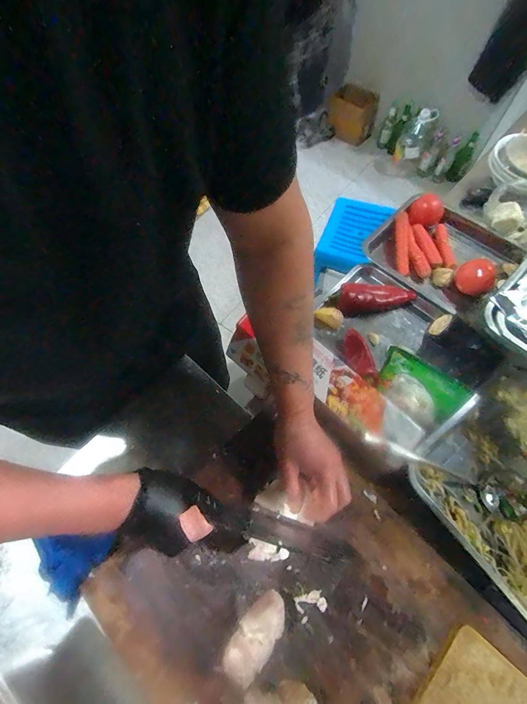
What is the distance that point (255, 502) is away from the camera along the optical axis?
0.483 m

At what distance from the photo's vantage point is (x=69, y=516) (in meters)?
0.309

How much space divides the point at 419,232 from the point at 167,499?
75.8cm

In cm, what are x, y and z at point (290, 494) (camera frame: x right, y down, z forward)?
(3.7, 19.5, 44.3)

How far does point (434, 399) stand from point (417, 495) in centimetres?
17.6

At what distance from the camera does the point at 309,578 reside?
44.4cm

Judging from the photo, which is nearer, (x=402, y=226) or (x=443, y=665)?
(x=443, y=665)

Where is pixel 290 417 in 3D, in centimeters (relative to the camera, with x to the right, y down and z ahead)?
(3.6, 8.7, 43.0)

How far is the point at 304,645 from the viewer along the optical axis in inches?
16.44

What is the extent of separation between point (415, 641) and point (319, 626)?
12.2 centimetres

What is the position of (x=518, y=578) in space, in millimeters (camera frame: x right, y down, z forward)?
(354, 314, 449)

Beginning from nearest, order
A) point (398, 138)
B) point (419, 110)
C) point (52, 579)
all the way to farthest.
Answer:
point (52, 579) → point (419, 110) → point (398, 138)

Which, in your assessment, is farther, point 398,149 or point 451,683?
point 398,149

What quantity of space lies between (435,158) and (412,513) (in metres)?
1.887

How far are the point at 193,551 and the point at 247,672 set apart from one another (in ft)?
0.485

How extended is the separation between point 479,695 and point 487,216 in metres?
0.877

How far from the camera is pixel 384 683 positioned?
0.401 metres

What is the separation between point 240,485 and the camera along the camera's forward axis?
50.2 cm

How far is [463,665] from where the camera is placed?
0.389 m

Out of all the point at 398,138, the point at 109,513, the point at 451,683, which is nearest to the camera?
the point at 109,513

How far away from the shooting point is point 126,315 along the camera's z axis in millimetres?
583

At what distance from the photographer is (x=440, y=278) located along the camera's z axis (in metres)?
0.701

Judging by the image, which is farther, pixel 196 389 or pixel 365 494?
pixel 196 389
